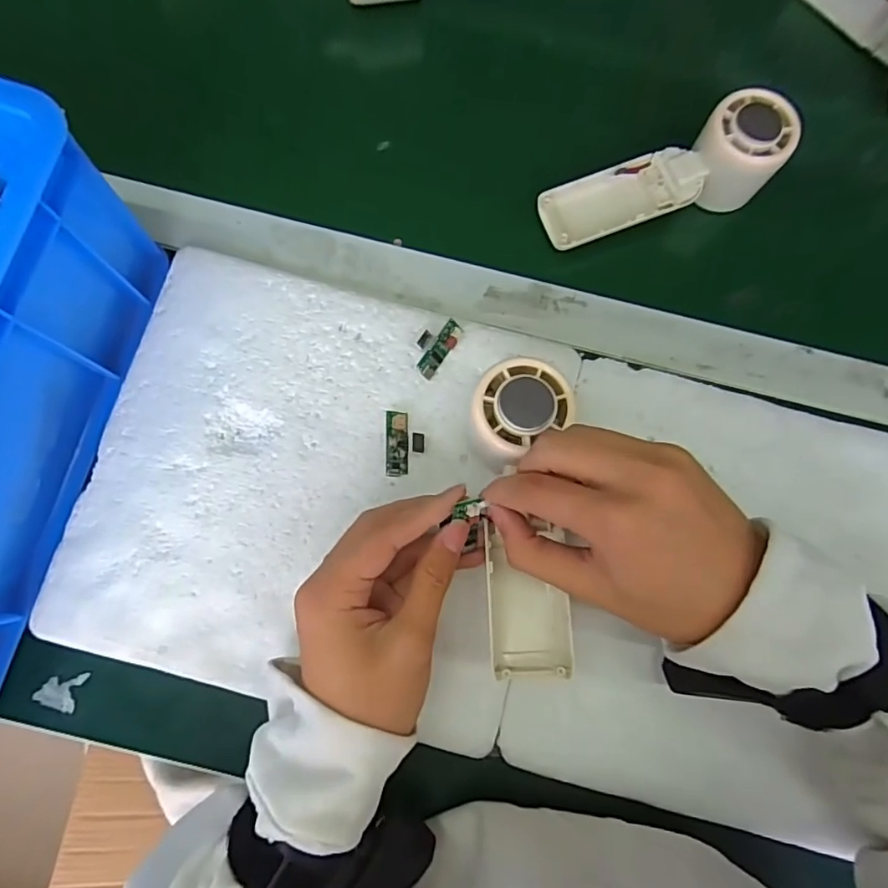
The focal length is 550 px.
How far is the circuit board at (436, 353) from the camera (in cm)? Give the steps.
Endpoints: (454, 320), (418, 369)
Actual size ≈ 3.8 cm
Apparent size = √((454 - 418)² + (369 - 320)²) = 61 px
Distance from the camera = focal length · actual size / apparent size = 550 · 3.8 / 61 = 34.3 cm
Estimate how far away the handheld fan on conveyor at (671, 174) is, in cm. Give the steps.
Endpoints: (552, 247), (800, 117)
Actual size ≈ 18.7 cm
Apparent size = √((800 - 552)² + (247 - 117)²) = 280 px
Distance from the camera = focal length · actual size / apparent size = 550 · 18.7 / 280 = 36.7 cm
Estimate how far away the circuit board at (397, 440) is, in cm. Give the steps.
Endpoints: (397, 411), (397, 477)
Actual size ≈ 4.0 cm
Apparent size = 477 - 411 = 66 px
Distance from the camera = focal length · actual size / apparent size = 550 · 4.0 / 66 = 33.3 cm
